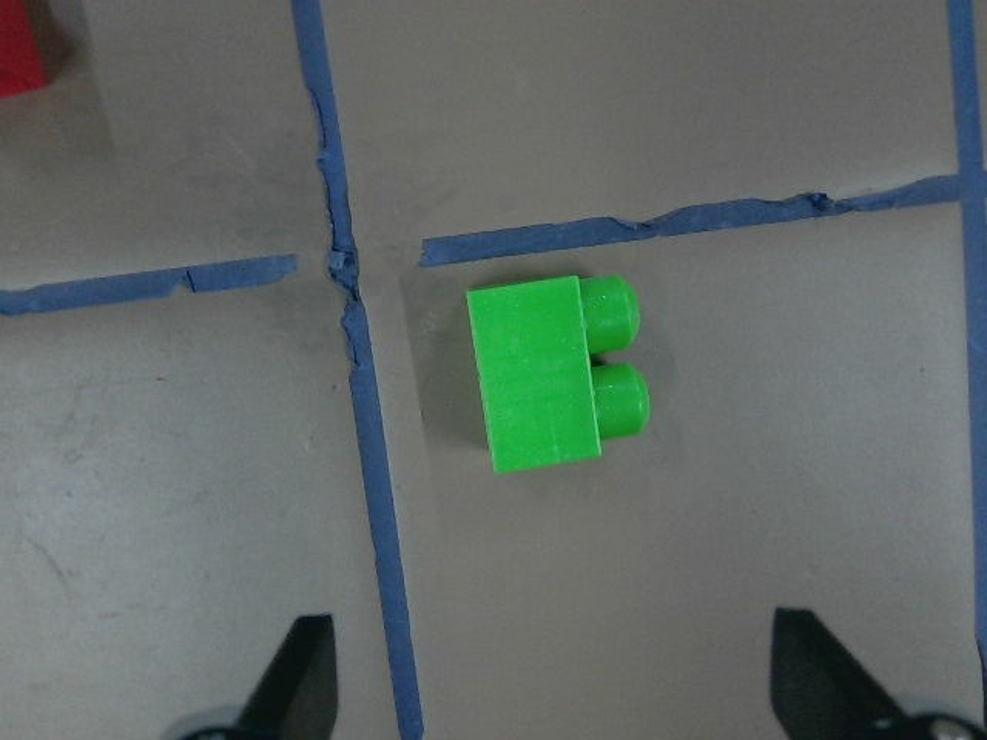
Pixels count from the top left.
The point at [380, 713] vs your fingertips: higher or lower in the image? lower
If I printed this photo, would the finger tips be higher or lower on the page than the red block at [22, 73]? lower
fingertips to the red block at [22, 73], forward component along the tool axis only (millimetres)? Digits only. 94
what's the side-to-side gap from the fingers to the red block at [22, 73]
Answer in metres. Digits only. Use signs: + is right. -0.171
